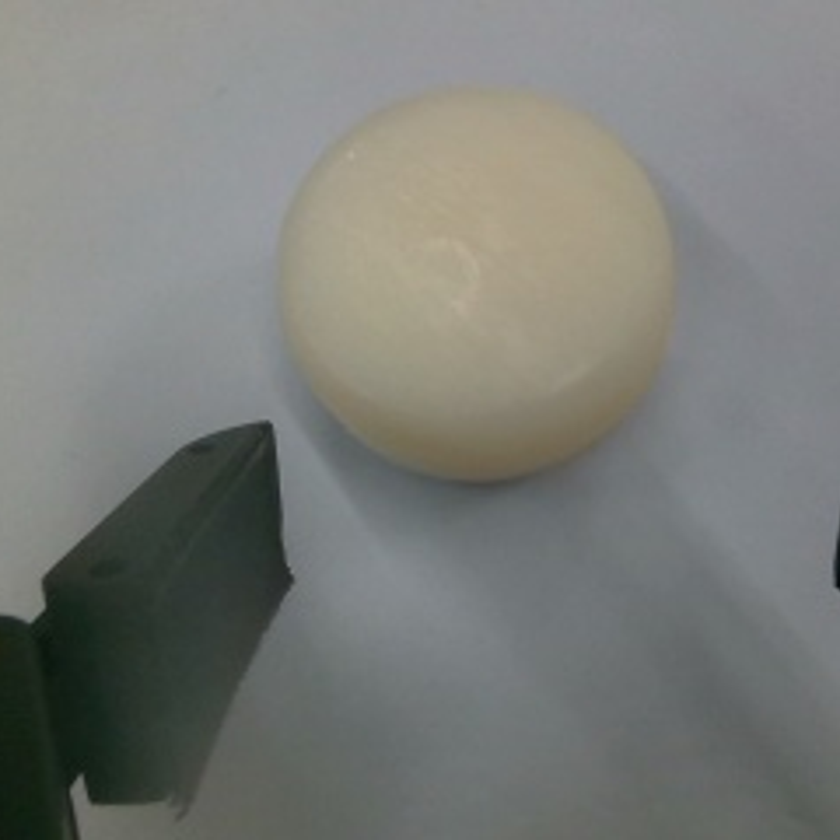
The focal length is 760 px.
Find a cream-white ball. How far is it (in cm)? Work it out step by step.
Position in the image: (481, 278)
Opposite edges: (278, 285), (673, 285)
Apparent span = 673 − 278 = 395 px
Real span ≈ 6.5 cm
Depth = focal length × real span ÷ apparent span = 760 × 6.5 ÷ 395 = 12.5 cm
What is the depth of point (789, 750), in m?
0.131
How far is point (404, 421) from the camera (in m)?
0.120
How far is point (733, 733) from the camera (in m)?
0.132
